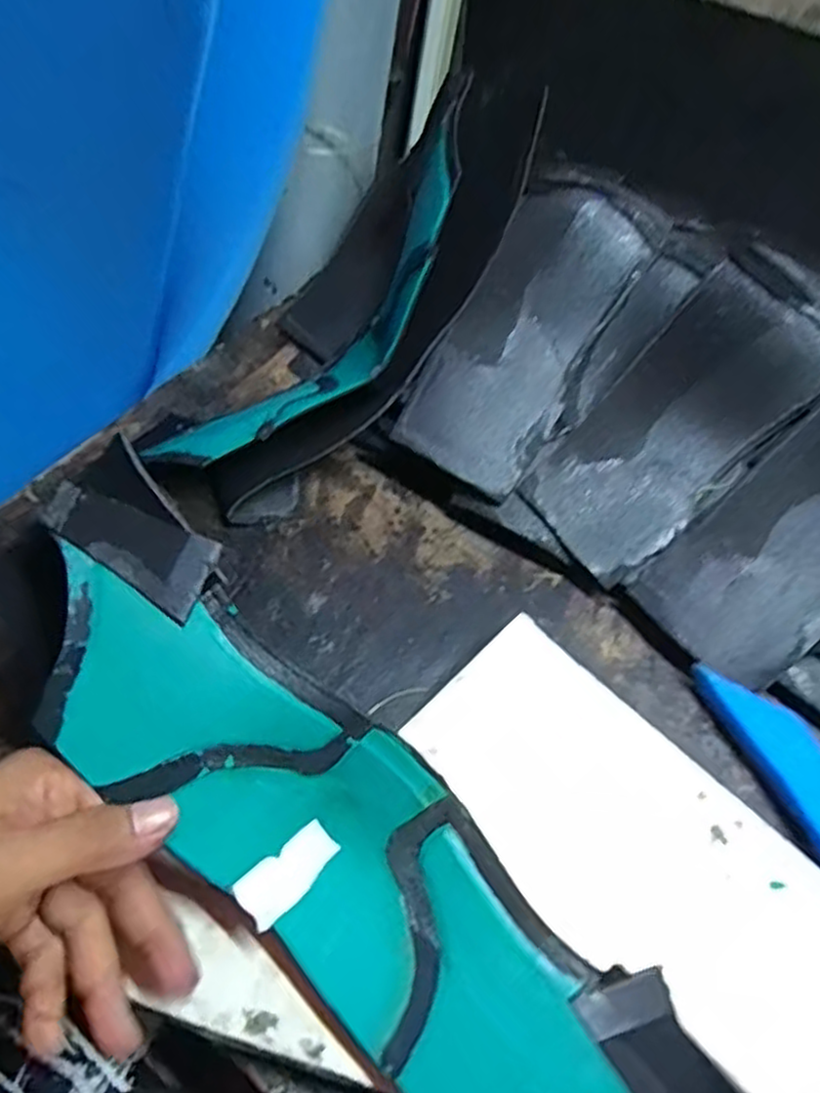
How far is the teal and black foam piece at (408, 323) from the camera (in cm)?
44.1
